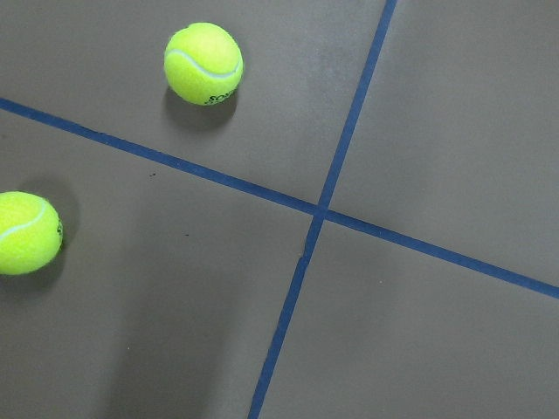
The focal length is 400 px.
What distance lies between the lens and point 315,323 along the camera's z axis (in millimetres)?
363

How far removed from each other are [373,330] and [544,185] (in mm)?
214

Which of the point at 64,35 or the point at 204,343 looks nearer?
the point at 204,343

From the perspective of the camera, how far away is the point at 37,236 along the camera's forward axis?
12.37 inches

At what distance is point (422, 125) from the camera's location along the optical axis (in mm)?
386

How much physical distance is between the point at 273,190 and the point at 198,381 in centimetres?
18.2

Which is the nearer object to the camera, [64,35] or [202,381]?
[202,381]

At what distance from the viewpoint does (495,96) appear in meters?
0.392

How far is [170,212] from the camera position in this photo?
14.59 inches

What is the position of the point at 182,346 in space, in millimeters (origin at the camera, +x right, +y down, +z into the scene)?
(-87, 123, 357)

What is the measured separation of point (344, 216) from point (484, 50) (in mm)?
218

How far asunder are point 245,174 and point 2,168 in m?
0.225

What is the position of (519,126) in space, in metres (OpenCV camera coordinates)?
(0.230, -0.079, 0.389)

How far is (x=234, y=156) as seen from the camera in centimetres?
37.8

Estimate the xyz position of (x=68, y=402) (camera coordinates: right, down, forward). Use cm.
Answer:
(-18.4, 16.9, 35.0)

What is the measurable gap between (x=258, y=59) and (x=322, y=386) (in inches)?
12.11

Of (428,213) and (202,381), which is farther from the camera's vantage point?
(428,213)

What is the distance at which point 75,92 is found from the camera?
1.250ft

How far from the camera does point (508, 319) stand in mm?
368

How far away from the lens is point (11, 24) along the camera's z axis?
388mm

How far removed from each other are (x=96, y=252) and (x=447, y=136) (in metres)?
0.344
